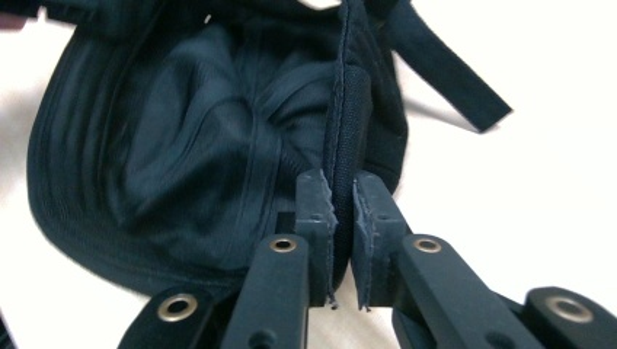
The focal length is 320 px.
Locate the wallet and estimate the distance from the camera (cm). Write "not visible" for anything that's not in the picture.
not visible
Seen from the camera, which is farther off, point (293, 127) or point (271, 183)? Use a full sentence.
Of the two, point (293, 127) and point (271, 183), the farther is point (293, 127).
